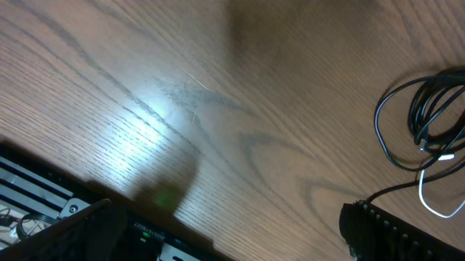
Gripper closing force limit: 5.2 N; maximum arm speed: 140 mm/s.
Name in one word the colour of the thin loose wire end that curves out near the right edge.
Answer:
White.
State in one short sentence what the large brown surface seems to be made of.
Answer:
It seems to be made of wood or a wood-look laminate.
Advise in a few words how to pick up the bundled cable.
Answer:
Grip the whole bundle gently, avoiding snags.
The distance from the gripper fingertips to the black coil at <429, 119> is what? Answer in a sentence.
Answer:
The black coil at <429, 119> is located 33.4cm from the end effector's fingertips.
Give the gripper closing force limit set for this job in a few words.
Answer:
5.2 N
